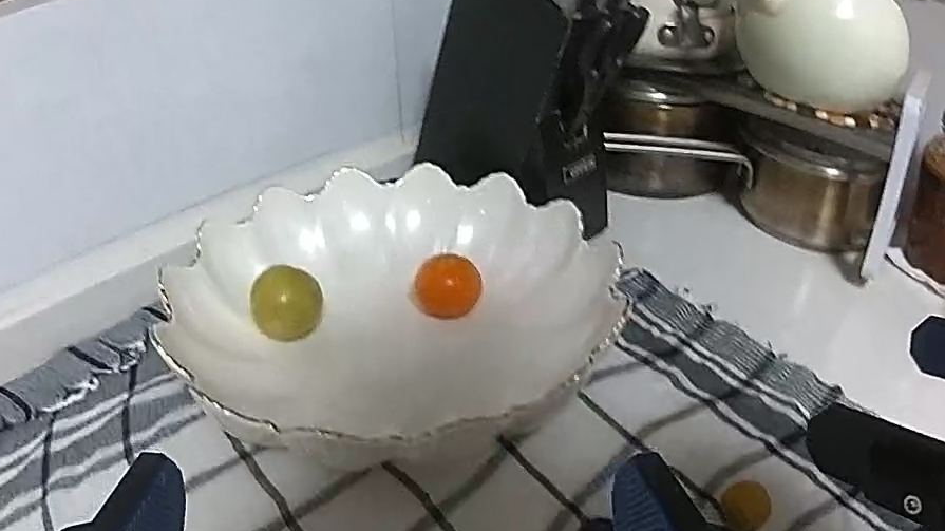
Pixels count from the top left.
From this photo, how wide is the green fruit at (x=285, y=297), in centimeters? Around 4.7 centimeters, I'd say.
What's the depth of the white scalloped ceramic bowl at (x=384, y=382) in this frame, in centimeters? About 39.4 centimeters from the camera.
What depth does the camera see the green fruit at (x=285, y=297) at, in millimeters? It's roughly 410 millimeters from the lens.
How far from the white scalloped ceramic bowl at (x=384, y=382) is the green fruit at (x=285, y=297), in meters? Roughly 0.083 meters in a straight line.
